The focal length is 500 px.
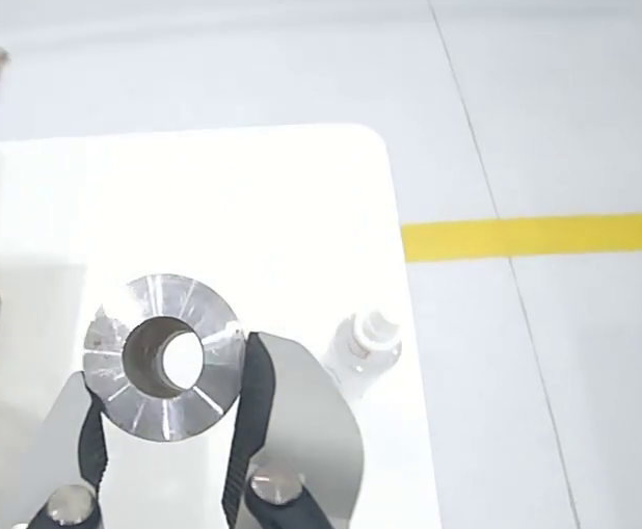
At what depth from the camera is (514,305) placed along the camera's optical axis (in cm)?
115.2

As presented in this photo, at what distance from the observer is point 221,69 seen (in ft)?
4.730

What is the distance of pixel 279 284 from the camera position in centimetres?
41.7

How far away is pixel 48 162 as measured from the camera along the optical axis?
0.434 metres

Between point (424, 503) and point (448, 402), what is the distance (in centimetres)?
69.2

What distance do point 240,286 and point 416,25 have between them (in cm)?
143.1

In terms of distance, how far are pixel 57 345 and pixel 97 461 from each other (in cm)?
31.2

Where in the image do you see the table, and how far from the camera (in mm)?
[183,200], 438 mm

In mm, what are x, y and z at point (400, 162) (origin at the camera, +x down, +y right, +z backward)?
(-238, 184, -1364)

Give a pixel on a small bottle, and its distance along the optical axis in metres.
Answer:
[362, 344], 0.284 metres

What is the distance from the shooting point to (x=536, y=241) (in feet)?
4.106

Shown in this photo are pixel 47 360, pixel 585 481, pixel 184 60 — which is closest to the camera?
pixel 47 360

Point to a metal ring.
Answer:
[152, 418]

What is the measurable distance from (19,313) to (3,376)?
0.178 feet

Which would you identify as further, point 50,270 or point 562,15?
point 562,15

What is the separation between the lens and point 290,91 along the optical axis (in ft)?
4.714

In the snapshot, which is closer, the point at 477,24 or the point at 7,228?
the point at 7,228

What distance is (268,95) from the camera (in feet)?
4.668

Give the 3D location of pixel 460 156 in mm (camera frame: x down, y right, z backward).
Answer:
(-254, 333, -1405)

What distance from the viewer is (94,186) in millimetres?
430
